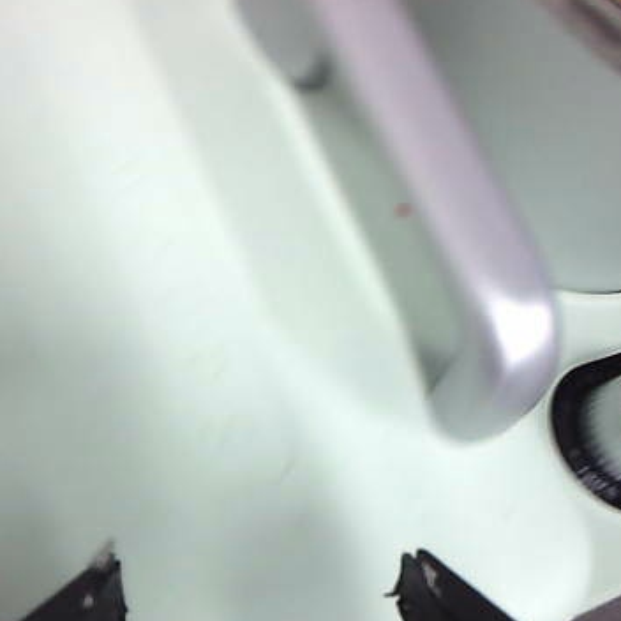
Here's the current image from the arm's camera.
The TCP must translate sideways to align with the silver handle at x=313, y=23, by 1.1 cm to the right.
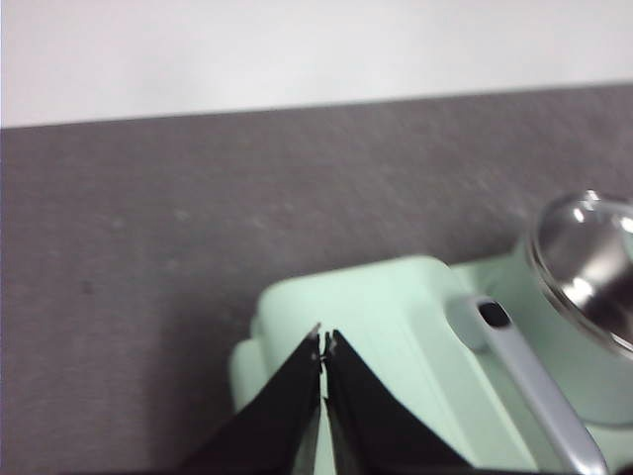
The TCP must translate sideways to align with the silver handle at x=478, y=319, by 10.1 cm to the right.
